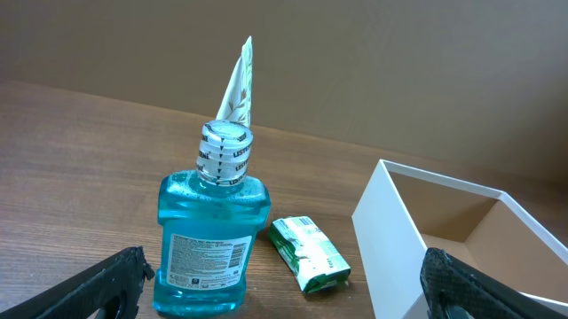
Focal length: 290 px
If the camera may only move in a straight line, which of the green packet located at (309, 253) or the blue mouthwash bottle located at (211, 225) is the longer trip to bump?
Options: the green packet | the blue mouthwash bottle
the green packet
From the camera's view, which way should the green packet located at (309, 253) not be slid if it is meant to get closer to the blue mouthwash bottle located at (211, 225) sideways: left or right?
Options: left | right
right
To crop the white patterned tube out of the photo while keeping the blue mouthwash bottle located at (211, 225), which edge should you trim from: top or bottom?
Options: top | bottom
top
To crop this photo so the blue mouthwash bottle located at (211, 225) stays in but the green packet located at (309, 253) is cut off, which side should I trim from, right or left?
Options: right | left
right
